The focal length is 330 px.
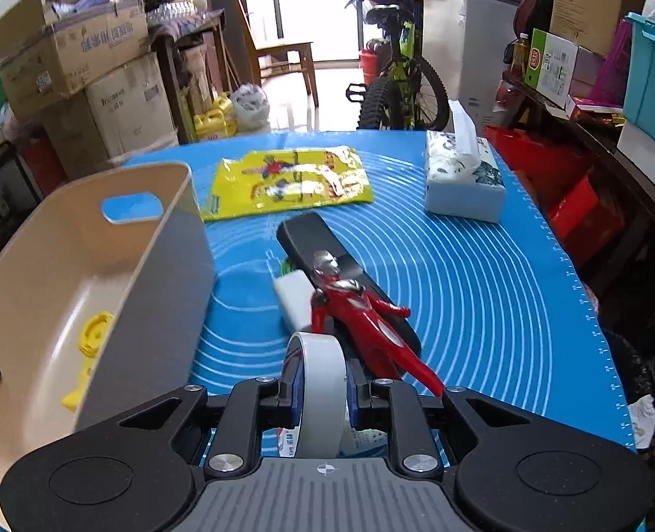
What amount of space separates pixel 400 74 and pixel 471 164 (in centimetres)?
71.1

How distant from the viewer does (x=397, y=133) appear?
52.8 centimetres

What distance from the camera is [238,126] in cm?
165.0

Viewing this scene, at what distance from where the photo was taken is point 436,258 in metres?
0.32

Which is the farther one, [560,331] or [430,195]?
[430,195]

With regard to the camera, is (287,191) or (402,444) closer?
(402,444)

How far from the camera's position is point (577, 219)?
26.23 inches

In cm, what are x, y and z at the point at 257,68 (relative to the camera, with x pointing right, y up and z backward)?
(-41.6, 120.6, -172.0)

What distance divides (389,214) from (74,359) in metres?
0.38

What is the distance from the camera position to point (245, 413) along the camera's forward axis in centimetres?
7.4

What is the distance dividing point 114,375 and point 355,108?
2.06 metres

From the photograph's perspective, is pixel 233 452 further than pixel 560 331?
No

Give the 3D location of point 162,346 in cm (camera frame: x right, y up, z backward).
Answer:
(-11.0, -5.1, -19.5)

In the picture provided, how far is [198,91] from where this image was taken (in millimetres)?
1373

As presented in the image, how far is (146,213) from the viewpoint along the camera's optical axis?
41.6cm

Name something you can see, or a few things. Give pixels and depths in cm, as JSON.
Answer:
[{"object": "flat yellow printed plastic packet", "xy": [290, 182], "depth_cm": 42.1}, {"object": "red-and-silver hero figurine", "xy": [363, 316], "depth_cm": 20.5}, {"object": "white rectangular block", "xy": [293, 297], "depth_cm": 24.1}, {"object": "long black case", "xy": [309, 242], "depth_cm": 29.6}]

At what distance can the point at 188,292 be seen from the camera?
240mm

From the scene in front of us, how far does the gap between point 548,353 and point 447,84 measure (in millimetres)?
1512
